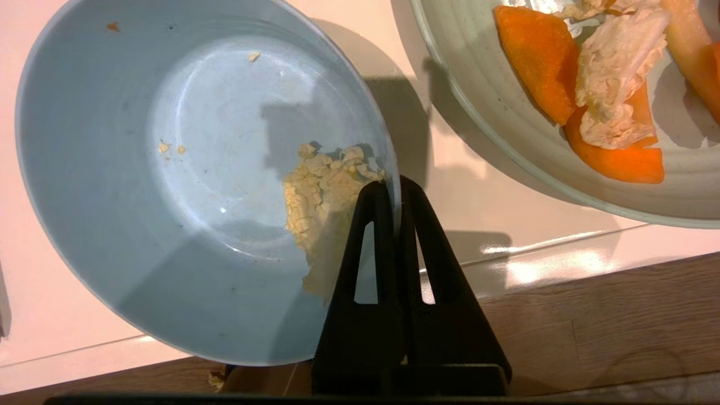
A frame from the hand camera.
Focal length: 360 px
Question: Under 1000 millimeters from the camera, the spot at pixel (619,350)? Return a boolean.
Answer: true

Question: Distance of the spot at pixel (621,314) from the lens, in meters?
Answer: about 0.586 meters

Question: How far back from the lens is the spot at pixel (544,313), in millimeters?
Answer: about 608 millimeters

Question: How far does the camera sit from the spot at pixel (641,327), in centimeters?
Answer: about 58.9 centimeters

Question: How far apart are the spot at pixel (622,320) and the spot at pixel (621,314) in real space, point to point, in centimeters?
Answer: about 1.3 centimeters

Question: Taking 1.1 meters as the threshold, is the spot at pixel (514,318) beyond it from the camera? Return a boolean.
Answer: false

